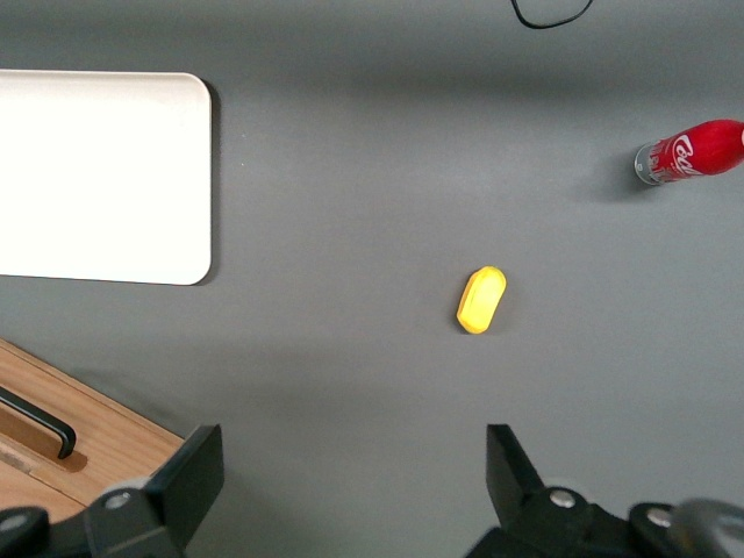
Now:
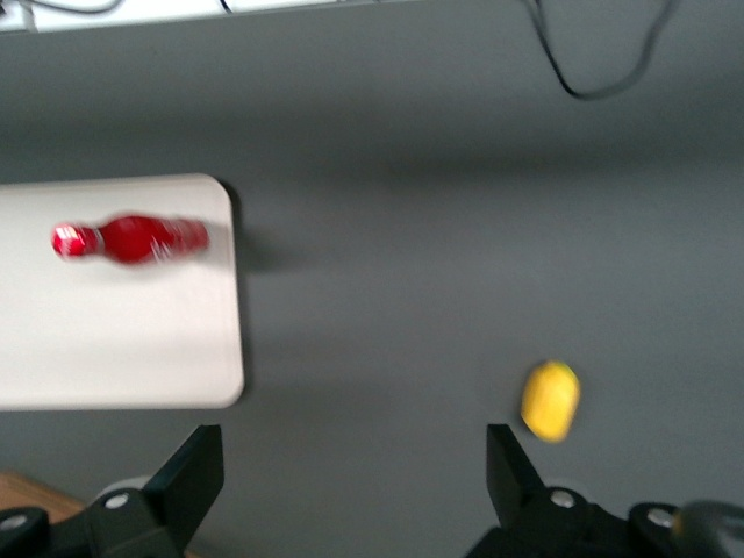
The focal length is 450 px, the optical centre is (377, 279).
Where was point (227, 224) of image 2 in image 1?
[206, 122]
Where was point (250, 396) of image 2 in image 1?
[215, 277]
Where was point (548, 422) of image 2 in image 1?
[478, 318]
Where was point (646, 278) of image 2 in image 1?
[578, 199]
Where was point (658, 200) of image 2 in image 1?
[594, 128]
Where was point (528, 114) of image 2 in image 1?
[483, 40]
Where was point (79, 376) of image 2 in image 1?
[65, 251]
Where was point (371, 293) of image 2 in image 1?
[331, 194]
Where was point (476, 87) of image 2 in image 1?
[438, 12]
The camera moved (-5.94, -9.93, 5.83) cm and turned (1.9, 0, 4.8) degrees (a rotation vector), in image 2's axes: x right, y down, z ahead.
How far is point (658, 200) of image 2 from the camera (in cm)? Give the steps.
Same point in image 1: (594, 128)
Lens distortion: small
With the camera's turn undone = (594, 128) rotated by (-1.9, 0, -4.8) degrees = (579, 127)
Shift in x = 579 − 658 = -79 px
Pixels from centre = 579 − 377 = 202 px
Depth = (focal length × move right − pixels from centre × move ahead) / shift = (450 × (-5.94) − 202 × 5.83) / (-79) = (-2673 − 1177.66) / (-79) = -3850.66 / (-79) = 48.7 cm
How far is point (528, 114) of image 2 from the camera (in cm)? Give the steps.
Same point in image 1: (483, 40)
Lens distortion: small
With the camera's turn undone = (483, 40) rotated by (-1.9, 0, -4.8) degrees = (462, 51)
Shift in x = 462 − 528 = -66 px
Pixels from centre = 462 − 377 = 85 px
Depth = (focal length × move right − pixels from centre × move ahead) / shift = (450 × (-5.94) − 85 × 5.83) / (-66) = (-2673 − 495.55) / (-66) = -3168.55 / (-66) = 48.0 cm
